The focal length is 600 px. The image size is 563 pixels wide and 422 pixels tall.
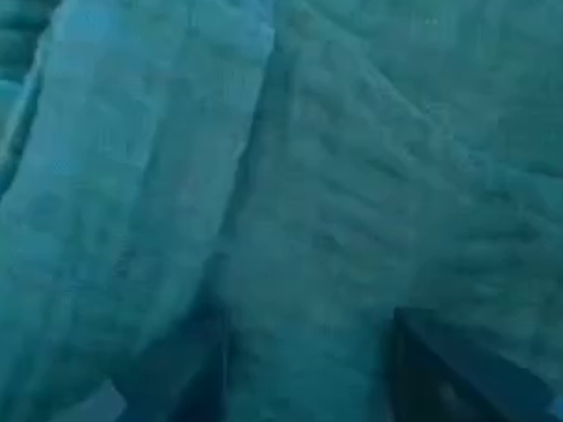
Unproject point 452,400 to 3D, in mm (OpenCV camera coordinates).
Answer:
(22, 25, 79)

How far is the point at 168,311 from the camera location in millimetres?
101

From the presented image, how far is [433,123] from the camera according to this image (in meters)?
0.11

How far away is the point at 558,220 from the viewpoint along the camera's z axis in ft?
0.36

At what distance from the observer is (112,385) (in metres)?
0.07

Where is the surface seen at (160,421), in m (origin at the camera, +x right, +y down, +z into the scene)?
(-0.013, 0.023, 0.063)

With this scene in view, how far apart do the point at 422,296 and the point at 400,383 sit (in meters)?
0.02

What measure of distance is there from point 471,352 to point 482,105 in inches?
1.79

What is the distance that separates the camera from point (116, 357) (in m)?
0.10

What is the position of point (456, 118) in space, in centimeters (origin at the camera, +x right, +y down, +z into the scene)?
(3.0, -1.6, 10.8)

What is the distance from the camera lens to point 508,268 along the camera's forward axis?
11.0 centimetres

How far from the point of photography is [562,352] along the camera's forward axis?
109 mm

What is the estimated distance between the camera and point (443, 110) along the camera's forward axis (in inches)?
4.25

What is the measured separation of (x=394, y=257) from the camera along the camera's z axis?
0.359 ft

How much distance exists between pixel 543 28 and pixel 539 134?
18 mm
